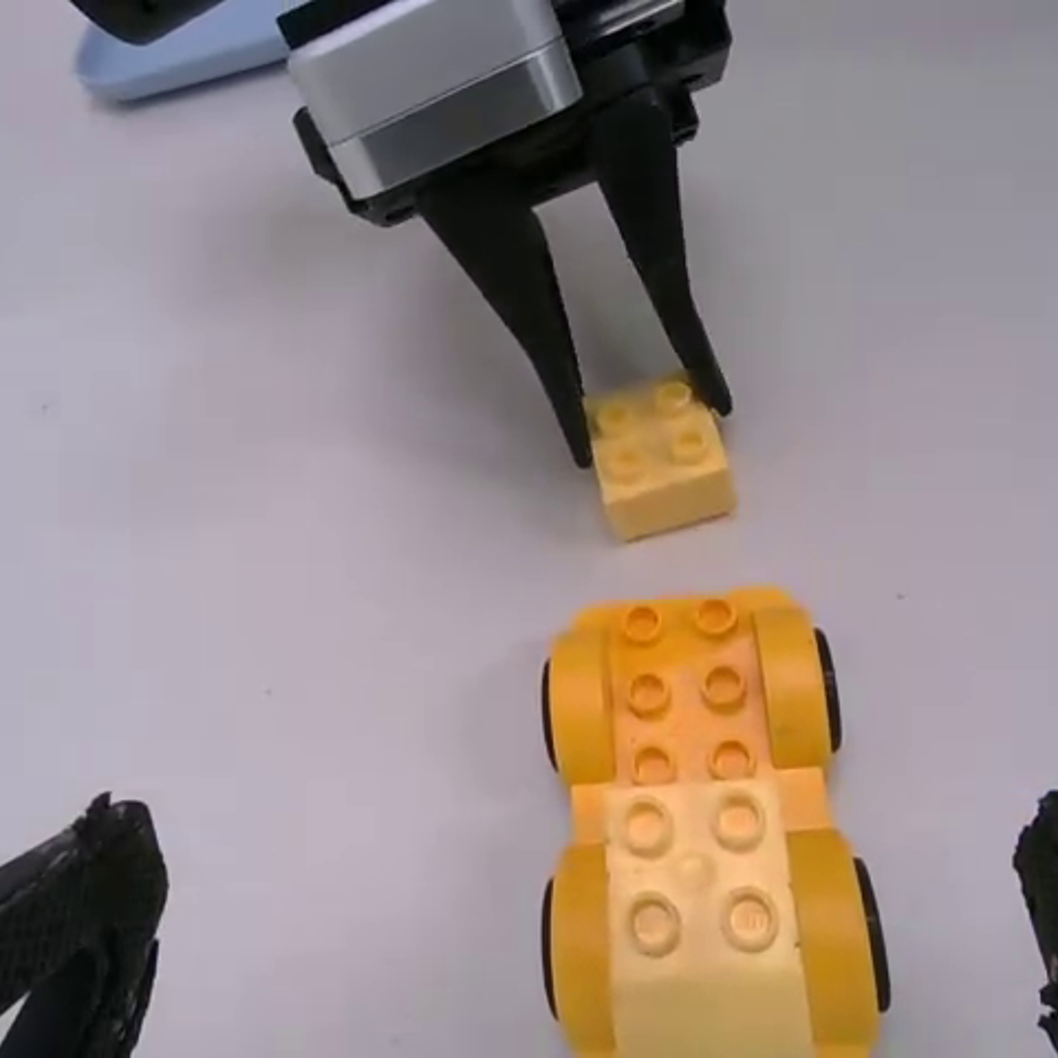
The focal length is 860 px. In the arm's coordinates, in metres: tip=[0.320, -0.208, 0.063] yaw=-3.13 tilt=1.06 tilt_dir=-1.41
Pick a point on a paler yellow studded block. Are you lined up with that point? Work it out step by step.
Paler yellow studded block: at (704, 873)
Going straight down, the gripper lands at: (668, 934)
Error right in the picture ≈ 0.007 m
Error up in the picture ≈ 0.009 m
Picture right, in the arm's axes = (cos(yaw), sin(yaw)) = (cos(-3.13), sin(-3.13)) = (-1.000, -0.012)
Picture up, in the arm's axes = (-sin(yaw), cos(yaw)) = (0.012, -1.000)
Move = error right · picture right + error up · picture up = 0.007 · (-1.000, -0.012) + 0.009 · (0.012, -1.000) = (-0.007, -0.009) m
Goal = tip + move = (0.320, -0.208) + (-0.007, -0.009) = (0.313, -0.217) m
Distance to move = √((-0.007)² + (-0.009)²) = 0.011 m
Lined up (within 0.02 m)? 0.011 < 0.02, so yes
